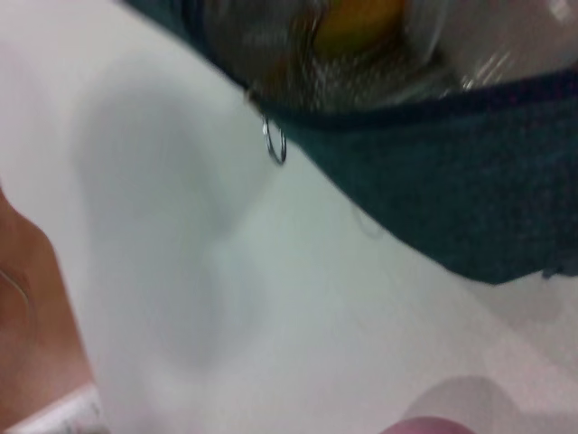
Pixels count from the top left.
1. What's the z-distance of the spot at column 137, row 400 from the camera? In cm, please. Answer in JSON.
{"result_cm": 30.5}
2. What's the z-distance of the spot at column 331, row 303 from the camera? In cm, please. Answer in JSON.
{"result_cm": 28.3}
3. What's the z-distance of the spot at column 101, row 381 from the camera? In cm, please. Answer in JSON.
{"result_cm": 31.8}
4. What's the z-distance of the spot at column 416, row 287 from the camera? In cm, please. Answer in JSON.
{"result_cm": 27.2}
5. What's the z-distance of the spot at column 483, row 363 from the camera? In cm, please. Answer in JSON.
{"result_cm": 25.6}
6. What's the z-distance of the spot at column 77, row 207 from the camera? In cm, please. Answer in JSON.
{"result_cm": 35.0}
